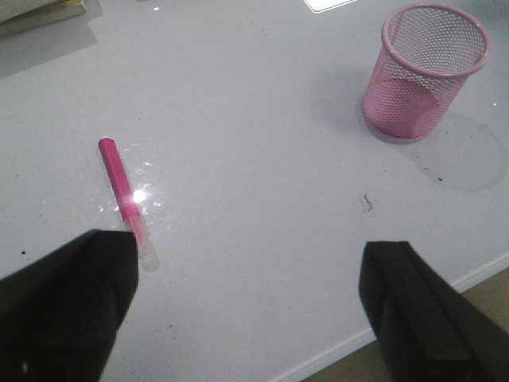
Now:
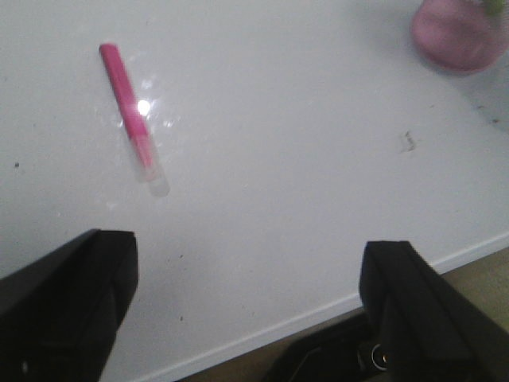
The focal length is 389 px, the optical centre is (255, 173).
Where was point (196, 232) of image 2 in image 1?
[184, 300]
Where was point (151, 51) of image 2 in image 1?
[142, 143]
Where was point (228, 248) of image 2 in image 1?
[214, 312]
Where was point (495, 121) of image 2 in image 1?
[439, 179]
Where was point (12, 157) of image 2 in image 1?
[19, 245]
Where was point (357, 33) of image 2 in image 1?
[315, 115]
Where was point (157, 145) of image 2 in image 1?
[148, 223]
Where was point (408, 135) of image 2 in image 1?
[366, 197]
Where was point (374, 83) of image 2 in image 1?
[333, 155]
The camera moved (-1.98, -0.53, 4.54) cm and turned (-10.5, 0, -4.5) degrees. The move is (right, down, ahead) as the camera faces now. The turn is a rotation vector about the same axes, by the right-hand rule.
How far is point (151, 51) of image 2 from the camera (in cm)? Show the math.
Match in image 1: (142, 143)
Lens distortion: small
Without the rotation = (142, 143) rotated by (10.5, 0, 4.5) degrees = (144, 60)
Parallax in y = 60 − 51 = 9 px, too small to triangulate
Estimated depth ≈ 35.0 cm
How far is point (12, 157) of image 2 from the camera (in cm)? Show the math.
Match in image 1: (19, 245)
Lens distortion: small
Without the rotation = (19, 245) rotated by (10.5, 0, 4.5) degrees = (20, 155)
Parallax in x = 20 − 12 = 8 px, too small to triangulate
Estimated depth ≈ 31.6 cm
